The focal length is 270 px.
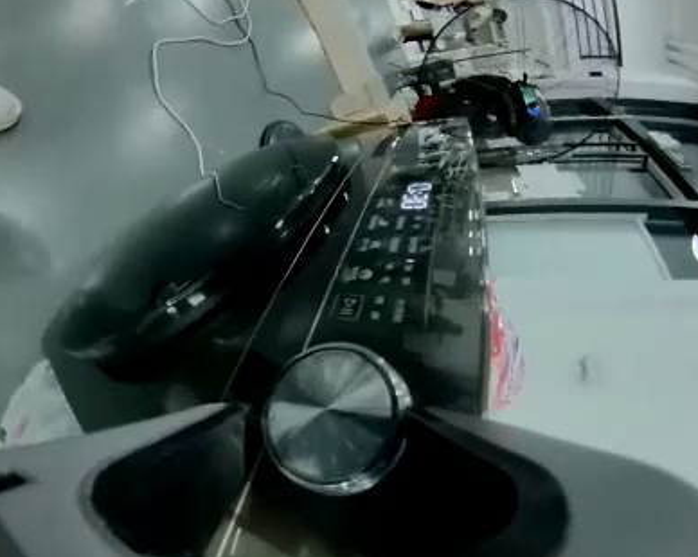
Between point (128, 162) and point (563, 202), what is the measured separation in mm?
2268

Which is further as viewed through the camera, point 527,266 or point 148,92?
point 527,266

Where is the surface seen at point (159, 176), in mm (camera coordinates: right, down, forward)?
(-559, -305, 671)

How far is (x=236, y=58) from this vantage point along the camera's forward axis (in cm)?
90.7

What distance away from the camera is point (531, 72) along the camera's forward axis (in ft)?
9.822

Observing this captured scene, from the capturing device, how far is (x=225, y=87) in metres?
0.883

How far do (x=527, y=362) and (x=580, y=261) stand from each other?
0.949 meters

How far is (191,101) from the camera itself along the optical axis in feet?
2.487

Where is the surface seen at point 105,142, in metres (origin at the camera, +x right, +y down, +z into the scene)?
(-0.642, -0.366, 0.518)

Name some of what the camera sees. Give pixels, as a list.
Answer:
- dial [335,412]

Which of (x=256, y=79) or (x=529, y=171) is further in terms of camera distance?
(x=529, y=171)

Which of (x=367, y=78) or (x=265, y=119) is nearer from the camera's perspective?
(x=265, y=119)

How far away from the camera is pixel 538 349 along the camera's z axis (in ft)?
2.620

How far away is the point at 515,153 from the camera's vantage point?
2151mm

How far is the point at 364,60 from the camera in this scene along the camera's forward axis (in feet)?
6.495

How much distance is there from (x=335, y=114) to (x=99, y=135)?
1.517 metres

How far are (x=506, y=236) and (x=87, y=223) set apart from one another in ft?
6.692

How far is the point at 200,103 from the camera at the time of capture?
0.794 meters
